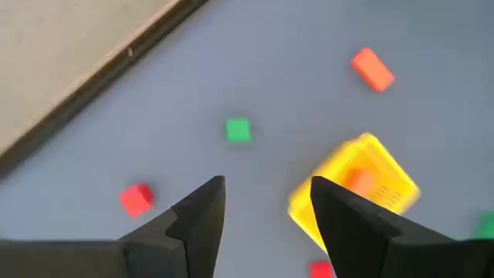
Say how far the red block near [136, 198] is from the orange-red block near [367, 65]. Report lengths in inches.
14.8 inches.
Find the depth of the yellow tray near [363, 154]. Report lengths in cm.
38.1 centimetres.
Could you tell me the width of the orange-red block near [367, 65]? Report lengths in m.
0.034 metres.
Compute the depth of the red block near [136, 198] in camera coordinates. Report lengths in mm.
328 millimetres.
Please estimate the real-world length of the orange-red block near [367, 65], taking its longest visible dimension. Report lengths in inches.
2.7 inches.
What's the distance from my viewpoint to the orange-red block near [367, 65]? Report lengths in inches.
14.4 inches.
